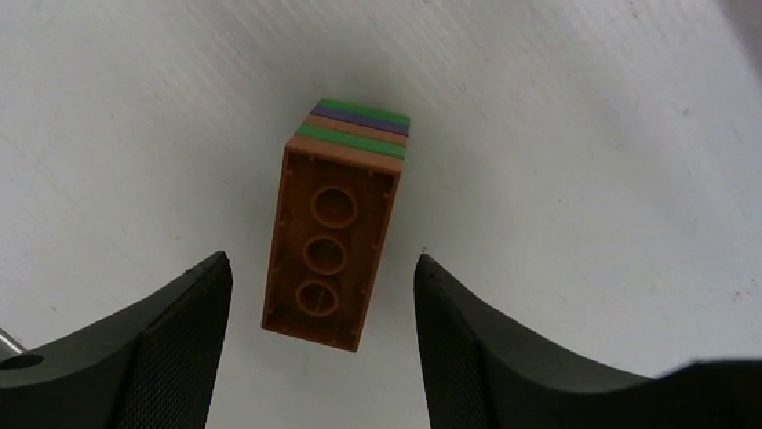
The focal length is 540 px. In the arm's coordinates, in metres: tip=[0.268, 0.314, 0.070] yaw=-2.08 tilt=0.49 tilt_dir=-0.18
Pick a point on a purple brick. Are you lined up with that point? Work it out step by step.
Purple brick: at (325, 112)
Spot straight below the gripper: (327, 251)
Gap right in the picture ≈ -0.006 m
Gap up in the picture ≈ 0.033 m
Picture right, in the arm's axes = (cos(yaw), sin(yaw)) = (cos(-2.08), sin(-2.08)) = (-0.487, -0.873)
Picture up, in the arm's axes = (-sin(yaw), cos(yaw)) = (0.873, -0.487)
Move = gap right * picture right + gap up * picture up = -0.006 * (-0.487, -0.873) + 0.033 * (0.873, -0.487) = (0.032, -0.011) m
New position = tip + move = (0.268, 0.314) + (0.032, -0.011) = (0.300, 0.303) m
Length of the move = sqrt(0.032^2 + (-0.011)^2) = 0.034 m
Lined up (within 0.02 m)? 0.034 >= 0.02, so no
